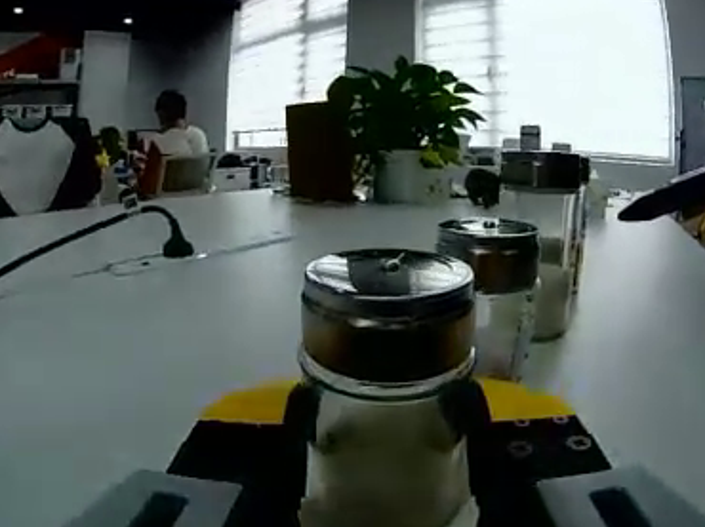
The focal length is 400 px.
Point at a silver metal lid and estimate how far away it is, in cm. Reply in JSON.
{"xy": [387, 312], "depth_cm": 8.1}
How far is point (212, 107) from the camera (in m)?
4.181
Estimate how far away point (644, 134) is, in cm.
197.9
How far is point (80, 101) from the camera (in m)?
3.500
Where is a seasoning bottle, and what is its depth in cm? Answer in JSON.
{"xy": [540, 179], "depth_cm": 22.3}
